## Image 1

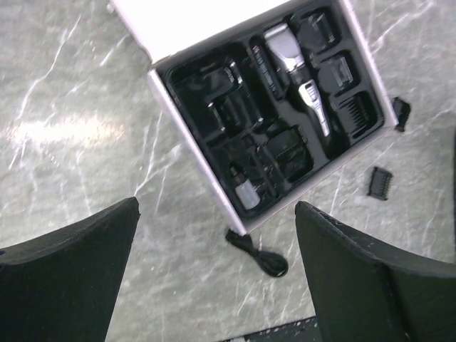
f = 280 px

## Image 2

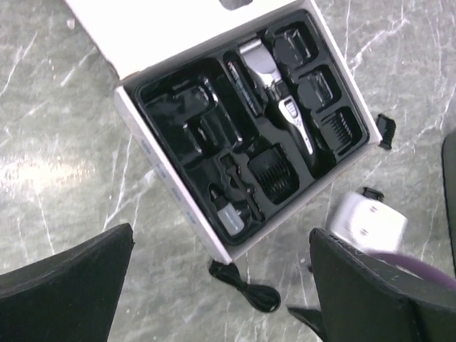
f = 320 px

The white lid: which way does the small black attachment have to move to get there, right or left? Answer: left
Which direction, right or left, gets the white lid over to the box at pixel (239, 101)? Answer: right
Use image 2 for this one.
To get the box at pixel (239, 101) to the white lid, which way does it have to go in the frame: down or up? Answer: up
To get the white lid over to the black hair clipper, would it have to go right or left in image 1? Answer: right
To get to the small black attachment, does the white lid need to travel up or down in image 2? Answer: down
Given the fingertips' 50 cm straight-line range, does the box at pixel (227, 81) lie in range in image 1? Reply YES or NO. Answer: YES
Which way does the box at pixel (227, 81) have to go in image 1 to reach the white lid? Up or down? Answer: up
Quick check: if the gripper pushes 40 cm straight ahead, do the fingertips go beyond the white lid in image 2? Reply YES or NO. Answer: YES
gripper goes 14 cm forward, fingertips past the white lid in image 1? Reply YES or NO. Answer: NO
